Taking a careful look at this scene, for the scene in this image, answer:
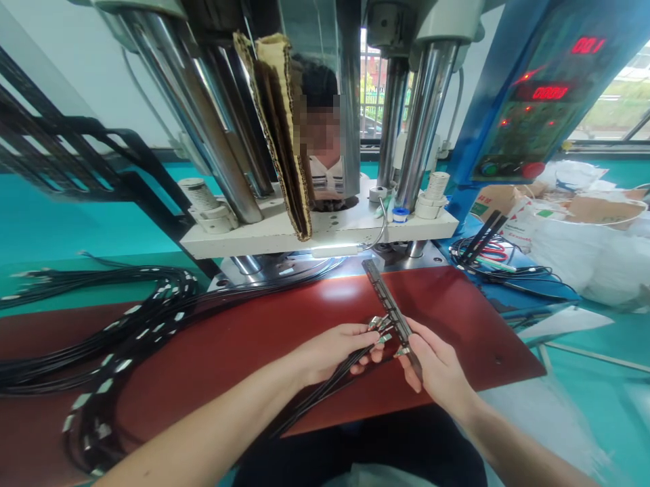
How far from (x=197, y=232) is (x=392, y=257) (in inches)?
13.61

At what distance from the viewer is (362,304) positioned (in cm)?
41.0

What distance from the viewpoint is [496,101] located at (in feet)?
0.909

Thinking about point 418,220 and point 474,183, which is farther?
point 474,183

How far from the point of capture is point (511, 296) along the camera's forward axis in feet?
1.121

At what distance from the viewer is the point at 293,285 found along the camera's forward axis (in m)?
0.432

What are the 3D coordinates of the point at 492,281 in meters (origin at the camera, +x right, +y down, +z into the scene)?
(0.335, 0.103, 0.370)

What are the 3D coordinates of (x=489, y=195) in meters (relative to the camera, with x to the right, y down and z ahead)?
(1.111, -0.435, 1.241)

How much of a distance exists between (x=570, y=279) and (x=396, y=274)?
1521 mm

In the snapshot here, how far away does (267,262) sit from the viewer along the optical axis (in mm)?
503

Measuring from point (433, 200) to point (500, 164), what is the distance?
190 mm

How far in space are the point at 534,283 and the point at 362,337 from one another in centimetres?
38.4

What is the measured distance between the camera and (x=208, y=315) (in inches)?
16.01

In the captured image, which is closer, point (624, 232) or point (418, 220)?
point (418, 220)

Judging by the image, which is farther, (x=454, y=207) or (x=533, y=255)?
(x=533, y=255)

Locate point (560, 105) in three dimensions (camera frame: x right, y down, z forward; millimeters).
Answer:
(375, -296, 265)

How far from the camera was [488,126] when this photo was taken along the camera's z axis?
1.007 ft

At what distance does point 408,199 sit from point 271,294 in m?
0.347

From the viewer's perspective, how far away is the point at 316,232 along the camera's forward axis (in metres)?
0.357

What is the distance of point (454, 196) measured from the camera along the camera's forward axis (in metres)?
0.461

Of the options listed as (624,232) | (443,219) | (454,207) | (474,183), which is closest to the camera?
(443,219)

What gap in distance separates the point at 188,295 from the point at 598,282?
2011 millimetres

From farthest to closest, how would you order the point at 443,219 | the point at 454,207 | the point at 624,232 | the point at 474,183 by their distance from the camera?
the point at 624,232
the point at 454,207
the point at 474,183
the point at 443,219
